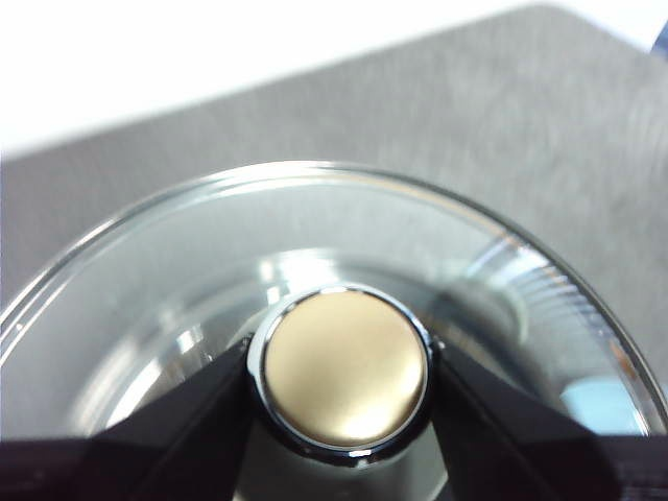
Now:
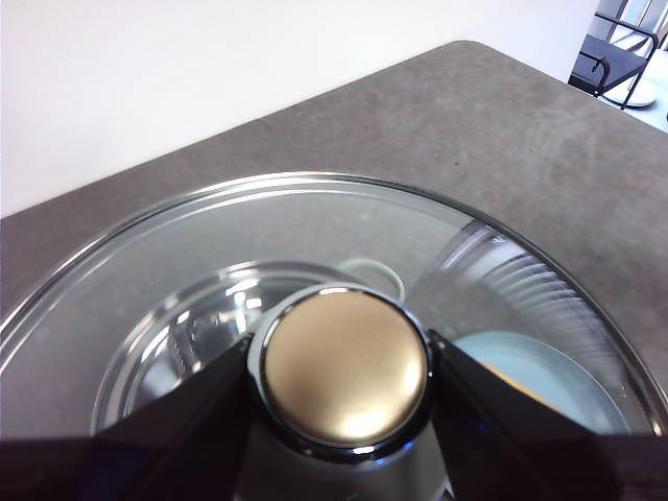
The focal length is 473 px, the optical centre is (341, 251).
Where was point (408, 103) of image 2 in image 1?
[484, 67]
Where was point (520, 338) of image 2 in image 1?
out of view
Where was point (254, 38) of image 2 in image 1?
out of view
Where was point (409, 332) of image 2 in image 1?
moved
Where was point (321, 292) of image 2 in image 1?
moved
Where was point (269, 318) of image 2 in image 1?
moved
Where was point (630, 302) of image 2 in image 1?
out of view
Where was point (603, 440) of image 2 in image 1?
on the gripper
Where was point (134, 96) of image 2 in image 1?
[154, 23]
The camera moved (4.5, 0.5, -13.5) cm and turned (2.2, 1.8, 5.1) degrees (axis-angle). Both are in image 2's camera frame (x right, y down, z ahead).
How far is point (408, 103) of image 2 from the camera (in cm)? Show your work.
In image 1: (484, 67)
Lens distortion: small
With the camera's turn undone = (484, 67) rotated by (-2.2, -1.8, -5.1) degrees = (450, 78)
Parallax in x = 450 - 408 = 42 px
Pixels from centre = 450 - 341 = 109 px
Depth = (focal length * move right - pixels from centre * move ahead) / parallax = (473 * 4.5 - 109 * (-13.5)) / 42 = (2128.5 - (-1471.5)) / 42 = 3600 / 42 = 85.7 cm
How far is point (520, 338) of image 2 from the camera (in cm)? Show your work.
In image 1: out of view, so can't triangulate
Depth by eye: about 19.4 cm
